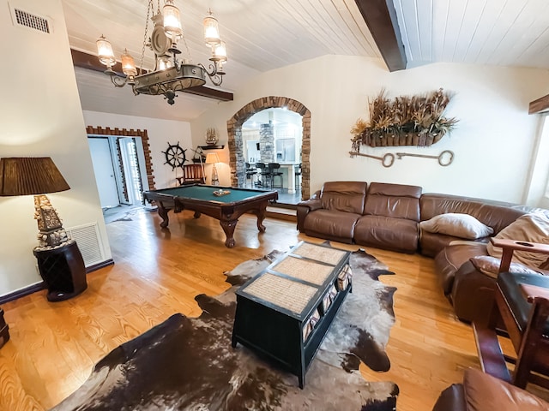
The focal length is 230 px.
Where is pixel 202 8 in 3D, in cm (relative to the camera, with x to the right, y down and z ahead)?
(-88, -239, 281)

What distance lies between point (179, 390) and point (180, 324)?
0.59 meters

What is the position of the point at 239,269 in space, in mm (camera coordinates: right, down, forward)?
(-425, 782, 2846)

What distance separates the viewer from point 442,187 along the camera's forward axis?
3.71 metres

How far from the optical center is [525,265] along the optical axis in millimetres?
1808

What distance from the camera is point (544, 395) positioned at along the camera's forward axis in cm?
132

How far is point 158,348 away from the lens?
1697mm

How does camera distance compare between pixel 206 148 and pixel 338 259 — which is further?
pixel 206 148

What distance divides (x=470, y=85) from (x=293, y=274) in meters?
3.73

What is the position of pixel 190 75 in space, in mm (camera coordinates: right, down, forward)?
(-770, -1184, 2119)

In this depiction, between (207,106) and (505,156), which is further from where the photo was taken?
(207,106)

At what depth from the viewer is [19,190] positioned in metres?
1.95

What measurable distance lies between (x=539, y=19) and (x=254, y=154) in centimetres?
903

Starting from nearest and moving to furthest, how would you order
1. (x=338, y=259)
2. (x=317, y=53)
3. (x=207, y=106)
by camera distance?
(x=338, y=259)
(x=317, y=53)
(x=207, y=106)

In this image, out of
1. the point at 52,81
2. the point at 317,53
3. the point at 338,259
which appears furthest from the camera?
the point at 317,53

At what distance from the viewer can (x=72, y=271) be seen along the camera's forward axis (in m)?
2.33

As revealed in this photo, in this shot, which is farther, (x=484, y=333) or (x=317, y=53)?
(x=317, y=53)

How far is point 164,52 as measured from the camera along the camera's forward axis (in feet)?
6.41

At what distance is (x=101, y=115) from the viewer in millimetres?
5297

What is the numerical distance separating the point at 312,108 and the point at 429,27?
2.37 metres

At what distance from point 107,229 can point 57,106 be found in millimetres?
2786

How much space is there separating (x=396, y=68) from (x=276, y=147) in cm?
657

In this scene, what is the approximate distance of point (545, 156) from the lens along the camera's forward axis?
296cm
